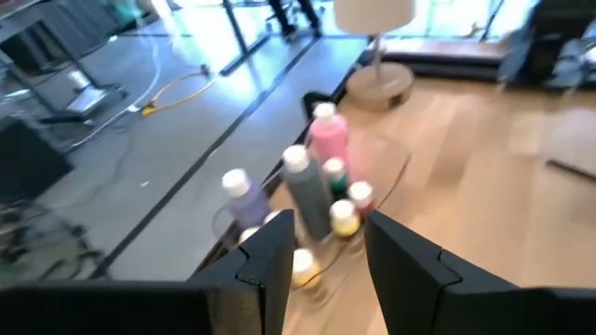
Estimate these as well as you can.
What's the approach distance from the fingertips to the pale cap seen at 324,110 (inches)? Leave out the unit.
12.4

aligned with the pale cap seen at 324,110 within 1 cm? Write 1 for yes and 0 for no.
0

